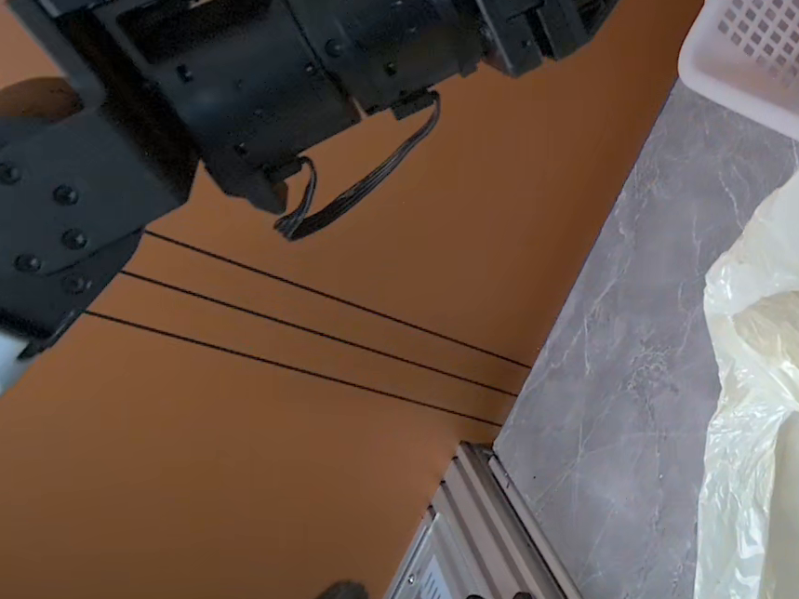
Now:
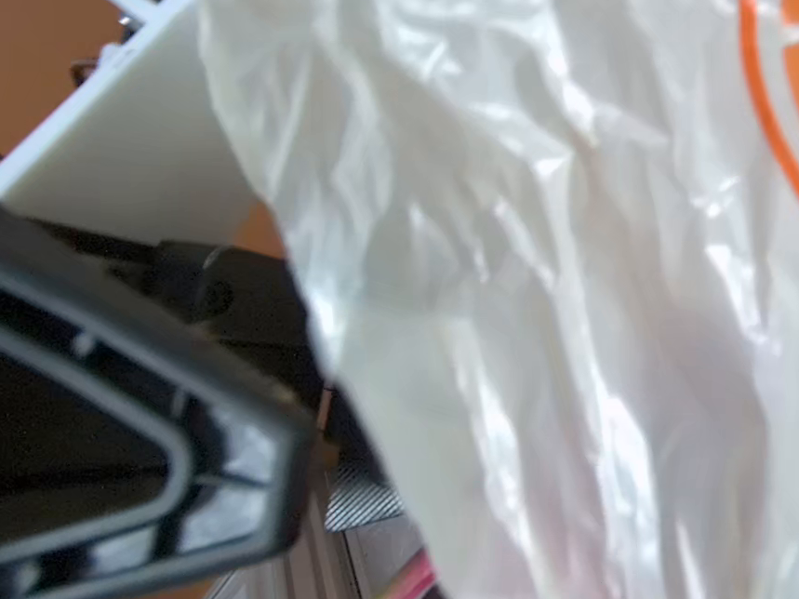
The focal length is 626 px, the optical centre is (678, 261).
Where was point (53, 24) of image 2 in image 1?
hidden
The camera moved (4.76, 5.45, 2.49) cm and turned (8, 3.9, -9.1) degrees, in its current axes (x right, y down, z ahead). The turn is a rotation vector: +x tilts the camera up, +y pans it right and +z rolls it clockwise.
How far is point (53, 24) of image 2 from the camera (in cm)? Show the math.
Same point in image 1: hidden, so can't triangulate
Estimated depth ≈ 46.4 cm
